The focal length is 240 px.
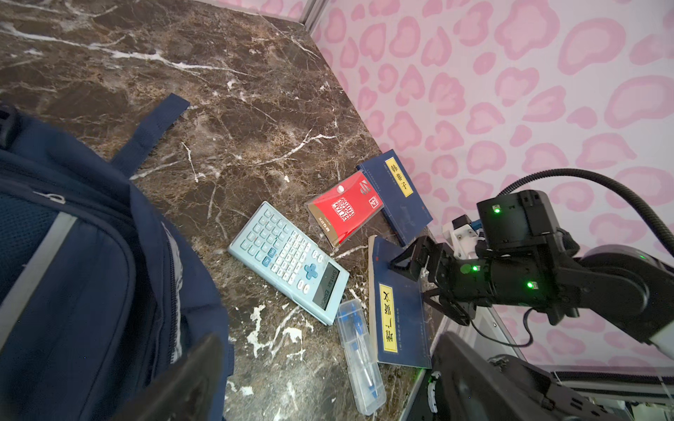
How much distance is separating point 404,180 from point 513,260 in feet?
0.981

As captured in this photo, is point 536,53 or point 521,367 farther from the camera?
point 536,53

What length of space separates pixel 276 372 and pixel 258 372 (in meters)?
0.021

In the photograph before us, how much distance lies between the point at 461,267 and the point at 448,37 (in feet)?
1.417

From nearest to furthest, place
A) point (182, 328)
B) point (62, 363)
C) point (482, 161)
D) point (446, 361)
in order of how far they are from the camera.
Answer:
point (446, 361) → point (62, 363) → point (182, 328) → point (482, 161)

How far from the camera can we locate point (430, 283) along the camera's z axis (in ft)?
1.618

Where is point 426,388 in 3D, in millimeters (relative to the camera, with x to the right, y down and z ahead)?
(154, 262, 369)

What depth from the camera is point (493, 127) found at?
1.580 ft

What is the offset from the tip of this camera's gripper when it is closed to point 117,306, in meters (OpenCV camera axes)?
(-0.136, 0.008, 0.058)

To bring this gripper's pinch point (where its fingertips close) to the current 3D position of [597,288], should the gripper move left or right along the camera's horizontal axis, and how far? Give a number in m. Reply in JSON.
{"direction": "right", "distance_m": 0.247}

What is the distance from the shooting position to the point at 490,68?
454 millimetres

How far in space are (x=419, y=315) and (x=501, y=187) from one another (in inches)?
12.52

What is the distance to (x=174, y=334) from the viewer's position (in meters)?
0.163

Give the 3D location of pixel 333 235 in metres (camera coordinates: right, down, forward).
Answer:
(0.008, 0.039, 0.383)

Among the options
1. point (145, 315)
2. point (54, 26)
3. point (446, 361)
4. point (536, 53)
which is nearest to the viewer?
point (446, 361)

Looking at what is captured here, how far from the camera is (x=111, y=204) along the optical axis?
19.5 centimetres

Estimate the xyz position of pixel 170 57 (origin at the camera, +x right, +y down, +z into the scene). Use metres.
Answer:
(-0.230, -0.208, 0.342)

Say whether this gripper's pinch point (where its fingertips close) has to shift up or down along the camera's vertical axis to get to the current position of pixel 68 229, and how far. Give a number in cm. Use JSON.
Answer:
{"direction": "up", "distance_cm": 3.9}

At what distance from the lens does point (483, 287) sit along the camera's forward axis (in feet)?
1.009

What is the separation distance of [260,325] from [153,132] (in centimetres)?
24.5

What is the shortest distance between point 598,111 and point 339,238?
47.2 cm

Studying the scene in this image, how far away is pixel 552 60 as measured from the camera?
0.401 m

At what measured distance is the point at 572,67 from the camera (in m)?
0.390

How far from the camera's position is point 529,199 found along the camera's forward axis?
26.5cm

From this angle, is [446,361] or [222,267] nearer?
[446,361]

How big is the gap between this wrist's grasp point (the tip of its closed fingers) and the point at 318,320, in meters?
0.243

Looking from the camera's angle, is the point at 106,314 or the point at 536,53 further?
the point at 536,53
